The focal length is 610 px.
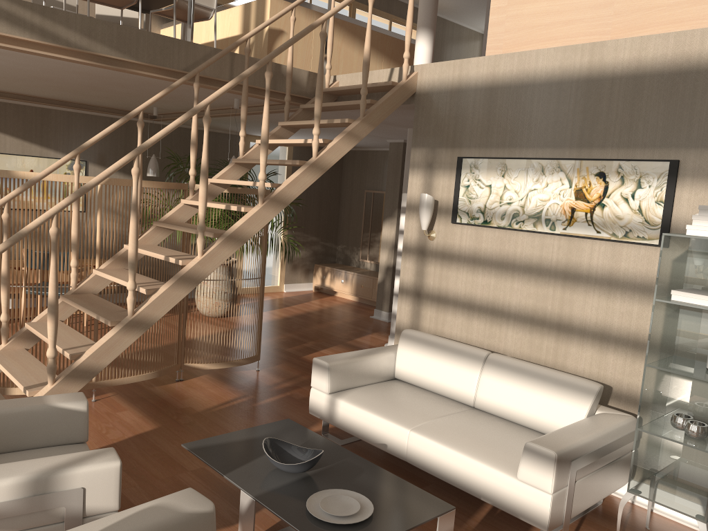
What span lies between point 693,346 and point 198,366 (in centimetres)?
367

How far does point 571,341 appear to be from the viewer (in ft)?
12.8

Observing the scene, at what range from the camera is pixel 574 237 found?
3.87 metres

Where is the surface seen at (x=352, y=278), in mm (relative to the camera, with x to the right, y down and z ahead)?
(-16, 197, 9443)

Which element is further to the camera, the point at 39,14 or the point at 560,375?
the point at 39,14

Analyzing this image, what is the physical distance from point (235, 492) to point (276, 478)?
56 cm

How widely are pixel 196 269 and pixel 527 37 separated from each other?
109 inches

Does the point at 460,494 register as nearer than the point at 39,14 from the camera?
Yes

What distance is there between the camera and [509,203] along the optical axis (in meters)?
4.19

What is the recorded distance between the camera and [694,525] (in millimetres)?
3366

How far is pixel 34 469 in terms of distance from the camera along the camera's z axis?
225 cm

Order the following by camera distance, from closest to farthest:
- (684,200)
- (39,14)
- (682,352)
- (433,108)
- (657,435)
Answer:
1. (657,435)
2. (682,352)
3. (684,200)
4. (39,14)
5. (433,108)

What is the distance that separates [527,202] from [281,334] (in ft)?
12.3

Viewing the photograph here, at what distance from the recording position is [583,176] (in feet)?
12.5

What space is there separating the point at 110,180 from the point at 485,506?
3.28 meters

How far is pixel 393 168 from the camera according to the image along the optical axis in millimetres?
8077

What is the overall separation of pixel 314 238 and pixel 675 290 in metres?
7.64

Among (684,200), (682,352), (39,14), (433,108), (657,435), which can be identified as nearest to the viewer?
(657,435)

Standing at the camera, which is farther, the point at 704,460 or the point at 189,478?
the point at 189,478

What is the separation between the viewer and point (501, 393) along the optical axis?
3.71m

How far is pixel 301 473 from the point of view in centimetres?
298

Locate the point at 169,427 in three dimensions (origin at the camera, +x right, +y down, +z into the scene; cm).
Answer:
(-125, 110, 415)

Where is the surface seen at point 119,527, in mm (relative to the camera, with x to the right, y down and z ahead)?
(-734, 819, 1918)
